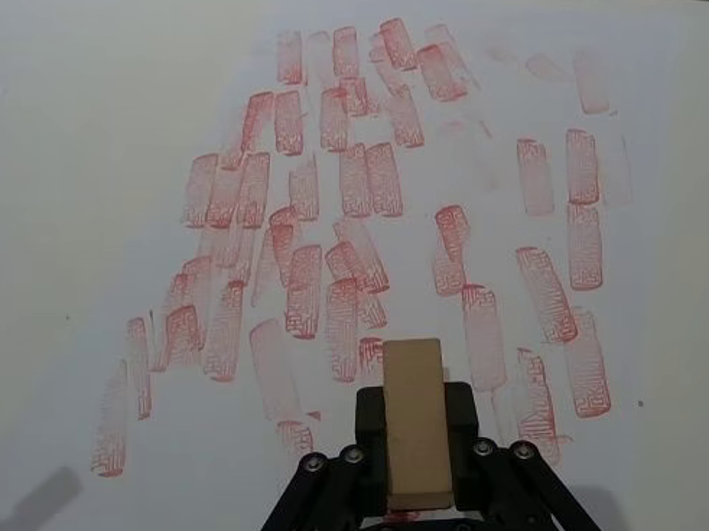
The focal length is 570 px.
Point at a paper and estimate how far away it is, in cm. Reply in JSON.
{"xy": [432, 166], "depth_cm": 22.7}
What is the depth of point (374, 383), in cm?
18.7
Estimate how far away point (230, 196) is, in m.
0.228
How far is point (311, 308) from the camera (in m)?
0.202
